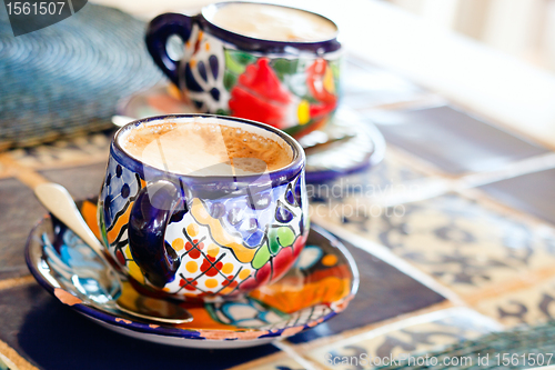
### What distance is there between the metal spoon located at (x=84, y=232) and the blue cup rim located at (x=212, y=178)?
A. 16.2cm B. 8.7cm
B.

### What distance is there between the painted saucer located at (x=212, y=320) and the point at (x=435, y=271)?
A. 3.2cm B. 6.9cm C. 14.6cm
C.

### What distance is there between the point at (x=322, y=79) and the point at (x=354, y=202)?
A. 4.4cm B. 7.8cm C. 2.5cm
B.

